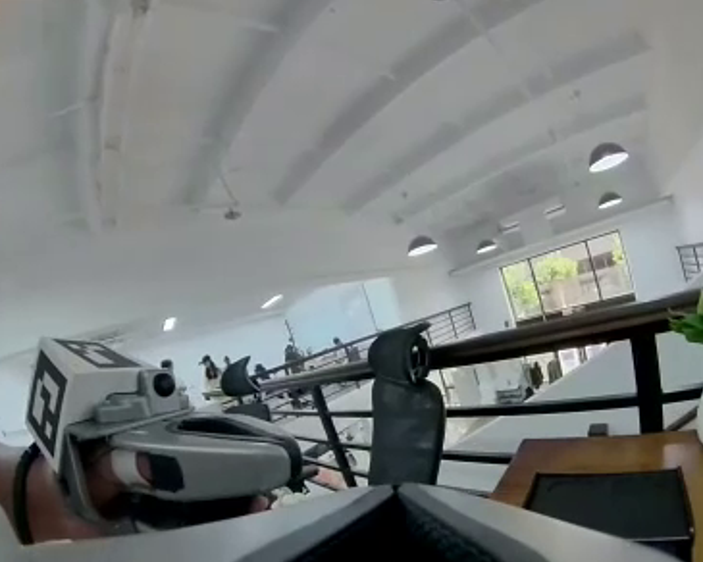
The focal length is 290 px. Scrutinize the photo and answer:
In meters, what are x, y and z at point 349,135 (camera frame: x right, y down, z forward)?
(-0.061, -1.948, 3.888)

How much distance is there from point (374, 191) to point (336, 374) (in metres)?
4.67

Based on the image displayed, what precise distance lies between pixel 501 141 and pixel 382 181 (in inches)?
85.12

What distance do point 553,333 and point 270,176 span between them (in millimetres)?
4624

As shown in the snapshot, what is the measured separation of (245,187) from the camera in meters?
4.57

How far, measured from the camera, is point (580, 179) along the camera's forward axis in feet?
16.95

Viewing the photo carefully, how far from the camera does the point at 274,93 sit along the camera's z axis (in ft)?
10.11

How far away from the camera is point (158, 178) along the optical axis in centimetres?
348.4

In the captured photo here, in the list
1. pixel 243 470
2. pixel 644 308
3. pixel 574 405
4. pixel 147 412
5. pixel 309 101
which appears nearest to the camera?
pixel 243 470

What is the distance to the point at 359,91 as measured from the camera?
11.031 feet

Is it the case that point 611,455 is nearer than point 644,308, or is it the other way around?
point 611,455

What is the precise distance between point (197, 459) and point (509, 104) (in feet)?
16.28

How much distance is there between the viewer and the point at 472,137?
4248mm

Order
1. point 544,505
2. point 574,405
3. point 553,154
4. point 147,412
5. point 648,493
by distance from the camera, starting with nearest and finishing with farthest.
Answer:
1. point 147,412
2. point 648,493
3. point 544,505
4. point 574,405
5. point 553,154

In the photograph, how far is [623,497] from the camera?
23.7 cm

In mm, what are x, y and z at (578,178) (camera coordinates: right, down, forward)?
(4662, -2447, 5130)

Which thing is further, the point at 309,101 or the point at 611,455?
the point at 309,101

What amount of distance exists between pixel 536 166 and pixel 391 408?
6020 mm

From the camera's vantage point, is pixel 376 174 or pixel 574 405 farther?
pixel 376 174

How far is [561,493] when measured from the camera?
0.32m

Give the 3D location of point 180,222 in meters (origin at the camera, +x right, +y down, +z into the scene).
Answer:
(-2.604, -0.961, 4.340)

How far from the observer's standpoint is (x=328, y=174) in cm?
478.8

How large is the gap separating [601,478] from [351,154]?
4.74 meters
